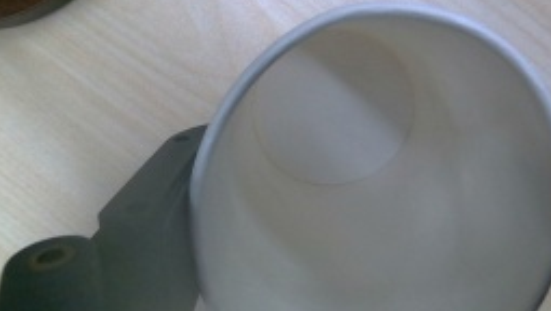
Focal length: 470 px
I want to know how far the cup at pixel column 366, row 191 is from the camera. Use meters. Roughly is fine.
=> 0.15 meters
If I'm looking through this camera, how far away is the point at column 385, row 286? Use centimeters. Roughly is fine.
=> 10 centimeters
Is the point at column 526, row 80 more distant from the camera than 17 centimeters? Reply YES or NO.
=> NO
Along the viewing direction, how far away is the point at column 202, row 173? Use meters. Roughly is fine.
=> 0.08 meters
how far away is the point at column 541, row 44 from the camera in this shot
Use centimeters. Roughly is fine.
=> 15 centimeters
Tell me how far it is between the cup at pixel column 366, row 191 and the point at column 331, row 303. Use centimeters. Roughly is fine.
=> 6 centimeters
